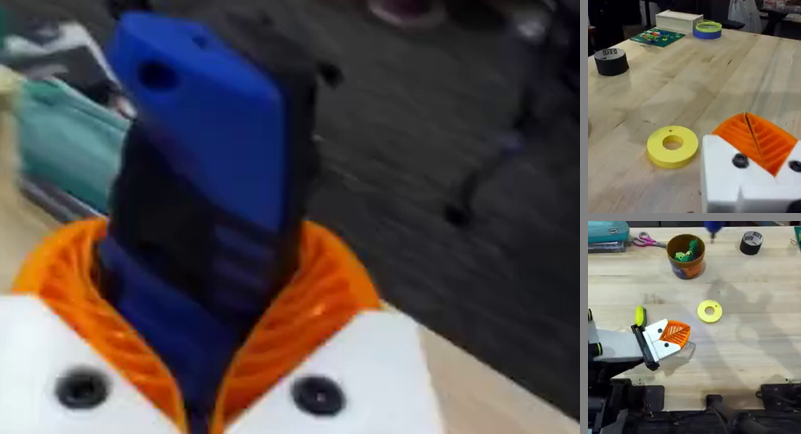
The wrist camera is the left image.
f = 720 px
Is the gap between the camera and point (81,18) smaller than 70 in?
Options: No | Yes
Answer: No
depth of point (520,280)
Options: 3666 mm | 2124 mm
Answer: 2124 mm
